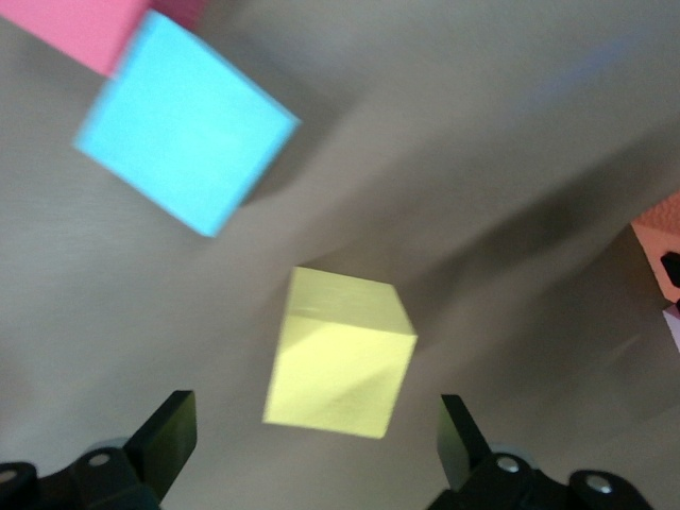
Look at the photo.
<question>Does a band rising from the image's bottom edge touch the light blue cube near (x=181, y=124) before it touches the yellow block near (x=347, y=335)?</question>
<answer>no</answer>
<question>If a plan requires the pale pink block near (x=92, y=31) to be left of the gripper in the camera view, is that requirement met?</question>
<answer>yes</answer>
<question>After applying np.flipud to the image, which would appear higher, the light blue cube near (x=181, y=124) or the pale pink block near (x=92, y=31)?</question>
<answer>the light blue cube</answer>
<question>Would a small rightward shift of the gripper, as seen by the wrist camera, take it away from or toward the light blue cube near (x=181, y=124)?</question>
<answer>away from</answer>
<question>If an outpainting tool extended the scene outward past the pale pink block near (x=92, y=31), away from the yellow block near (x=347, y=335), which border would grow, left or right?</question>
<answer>left</answer>
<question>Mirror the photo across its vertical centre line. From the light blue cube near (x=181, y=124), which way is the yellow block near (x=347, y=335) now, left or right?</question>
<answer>left</answer>
